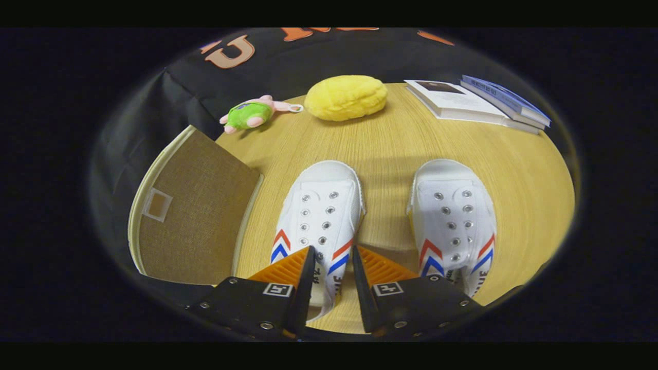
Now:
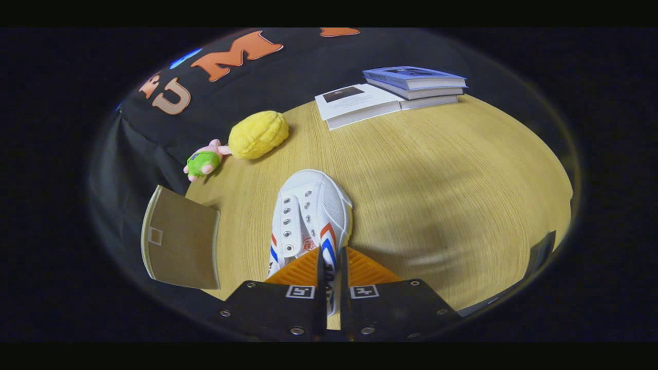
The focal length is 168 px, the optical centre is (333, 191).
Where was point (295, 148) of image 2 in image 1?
[395, 124]
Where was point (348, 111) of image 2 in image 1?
[461, 108]
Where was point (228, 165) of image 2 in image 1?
[282, 123]
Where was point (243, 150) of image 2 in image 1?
[333, 107]
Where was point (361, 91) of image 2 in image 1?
[461, 92]
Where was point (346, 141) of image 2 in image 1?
[460, 137]
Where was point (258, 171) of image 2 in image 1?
[339, 137]
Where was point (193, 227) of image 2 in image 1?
[226, 194]
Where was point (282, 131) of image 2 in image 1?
[384, 102]
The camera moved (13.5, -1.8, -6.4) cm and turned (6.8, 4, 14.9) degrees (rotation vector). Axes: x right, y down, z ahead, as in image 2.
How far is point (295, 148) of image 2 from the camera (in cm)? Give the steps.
Match in image 1: (395, 124)
Lens distortion: too large to triangulate
Depth by eye ~ 33.5 cm
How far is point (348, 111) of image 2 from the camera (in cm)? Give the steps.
Match in image 1: (461, 108)
Lens distortion: too large to triangulate
Depth by eye ~ 29.1 cm
